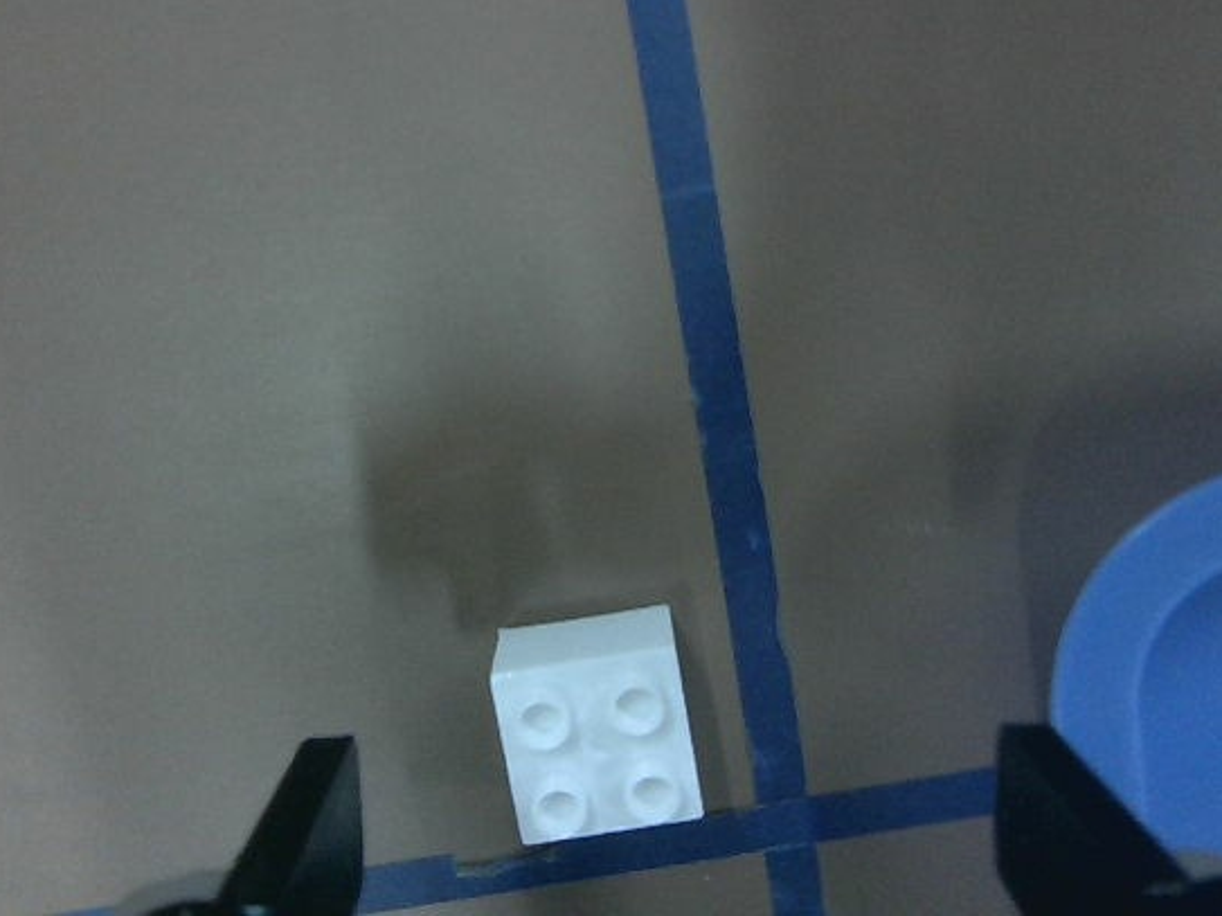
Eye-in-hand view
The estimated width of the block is 32 mm.
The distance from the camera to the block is 177 mm.
